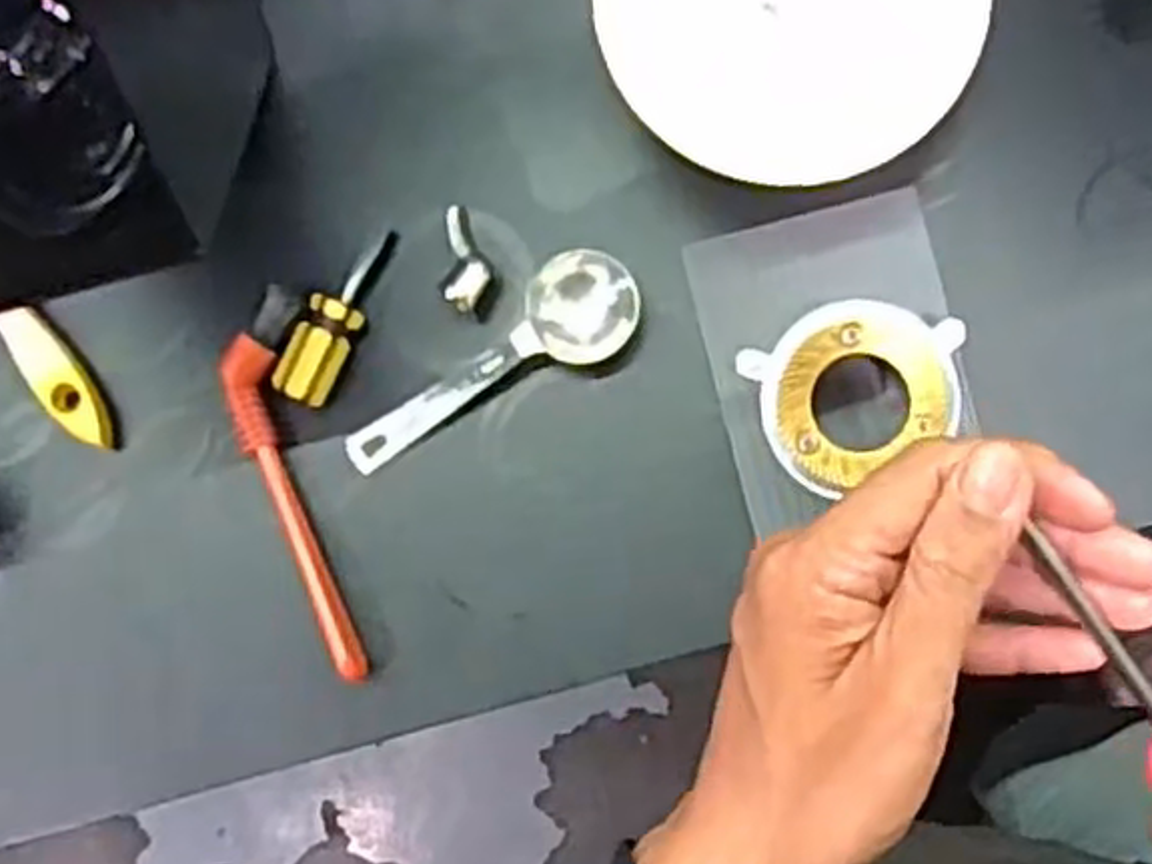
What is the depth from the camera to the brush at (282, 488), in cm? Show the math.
Edges: (272, 287), (349, 685)
Actual span across the view ≈ 16.4 cm
Apparent span = √((349 − 272)² + (685 − 287)²) = 405 px
Focal length ≈ 1300 px
Depth = focal length × actual span ÷ apparent span = 1300 × 16.4 ÷ 405 = 52.6 cm
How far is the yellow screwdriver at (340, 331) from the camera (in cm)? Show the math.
Edges: (383, 231), (305, 410)
Actual span across the view ≈ 7.9 cm
Apparent span = √((383 − 305)² + (410 − 231)²) = 195 px
Depth = focal length × actual span ÷ apparent span = 1300 × 7.9 ÷ 195 = 52.7 cm
